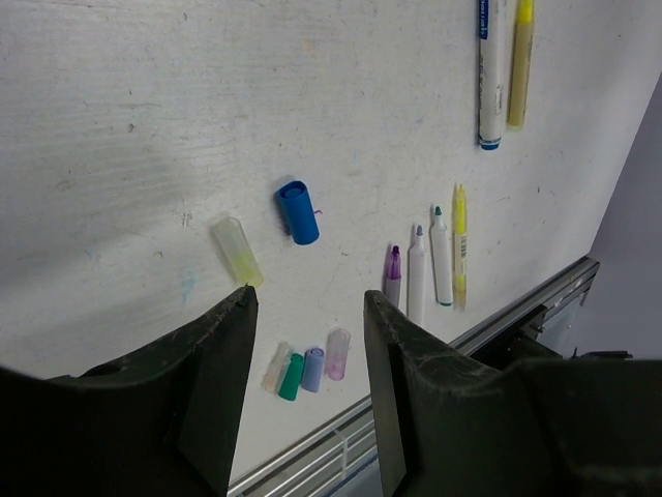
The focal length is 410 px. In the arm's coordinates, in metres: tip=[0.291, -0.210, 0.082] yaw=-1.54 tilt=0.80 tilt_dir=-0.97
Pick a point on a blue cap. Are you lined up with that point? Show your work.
Blue cap: at (298, 212)
Going straight down, the gripper lands at: (224, 239)
Offset right in the image ≈ 0.038 m
Offset up in the image ≈ 0.006 m
Image right, in the arm's axes = (cos(yaw), sin(yaw)) = (cos(-1.54), sin(-1.54)) = (0.031, -1.000)
Image up, in the arm's axes = (-sin(yaw), cos(yaw)) = (1.000, 0.031)
Move = offset right × image right + offset up × image up = 0.038 × (0.031, -1.000) + 0.006 × (1.000, 0.031) = (0.007, -0.038) m
Target = tip + move = (0.291, -0.210) + (0.007, -0.038) = (0.298, -0.248) m
Distance to move = √(0.007² + (-0.038)²) = 0.039 m
Lined up (within 0.02 m)? 0.039 ≥ 0.02, so no
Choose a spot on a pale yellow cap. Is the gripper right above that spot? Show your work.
Pale yellow cap: at (239, 252)
Going straight down, the gripper lands at: (224, 239)
Offset right in the image ≈ 0.007 m
Offset up in the image ≈ -0.008 m
Image right, in the arm's axes = (cos(yaw), sin(yaw)) = (cos(-1.54), sin(-1.54)) = (0.031, -1.000)
Image up, in the arm's axes = (-sin(yaw), cos(yaw)) = (1.000, 0.031)
Move = offset right × image right + offset up × image up = 0.007 × (0.031, -1.000) + (-0.008) × (1.000, 0.031) = (-0.008, -0.007) m
Target = tip + move = (0.291, -0.210) + (-0.008, -0.007) = (0.283, -0.217) m
Distance to move = √((-0.008)² + (-0.007)²) = 0.011 m
Lined up (within 0.02 m)? 0.011 < 0.02, so yes
